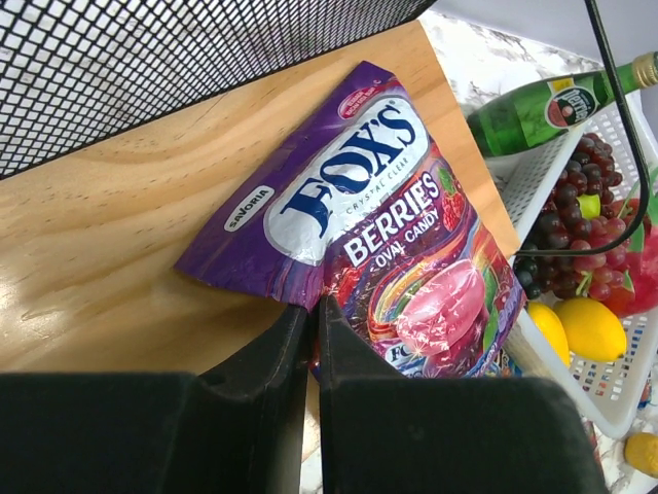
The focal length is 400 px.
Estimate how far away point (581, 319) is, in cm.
45.9
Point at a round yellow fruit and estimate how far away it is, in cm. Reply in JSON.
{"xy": [542, 314], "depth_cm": 43.0}
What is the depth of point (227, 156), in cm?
16.5
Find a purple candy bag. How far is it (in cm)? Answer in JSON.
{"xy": [357, 213], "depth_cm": 15.3}
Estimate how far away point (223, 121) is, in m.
0.166
